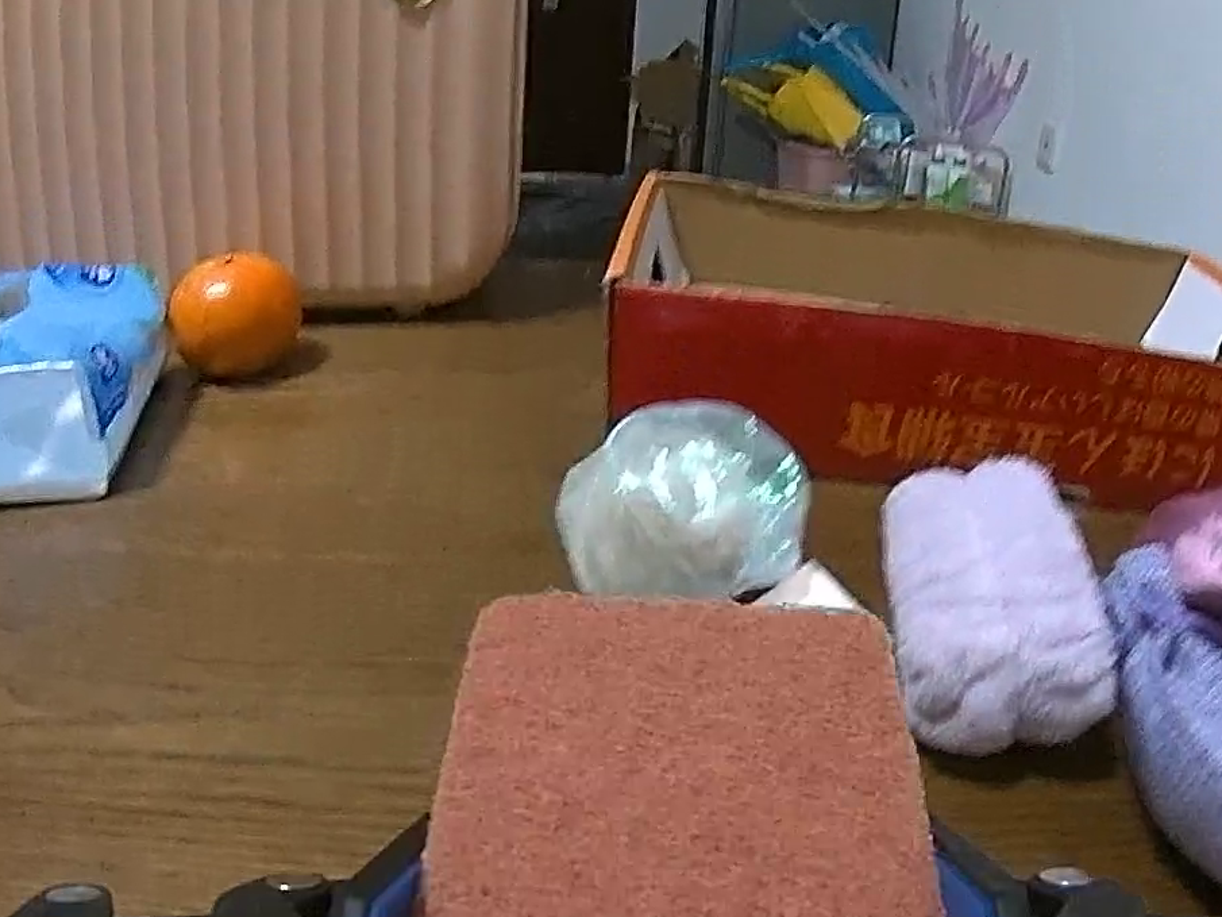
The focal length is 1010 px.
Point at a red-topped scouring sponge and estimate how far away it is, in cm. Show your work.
Location: (685, 847)
Edge pixels: (419, 854), (979, 883)
Apparent size = sqrt((979 - 419)**2 + (883 - 854)**2) = 561 px
Real size ~ 7.1 cm
Distance from the camera = focal length * real size / apparent size = 1010 * 7.1 / 561 = 12.8 cm
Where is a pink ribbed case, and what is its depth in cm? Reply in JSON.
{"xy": [246, 91], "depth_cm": 41.7}
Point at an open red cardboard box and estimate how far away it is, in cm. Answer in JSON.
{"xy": [962, 415], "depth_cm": 36.1}
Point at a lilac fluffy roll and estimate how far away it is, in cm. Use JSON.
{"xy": [995, 611], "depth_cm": 23.3}
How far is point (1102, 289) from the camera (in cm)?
55.1
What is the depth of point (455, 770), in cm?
13.6
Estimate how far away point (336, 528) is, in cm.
32.7
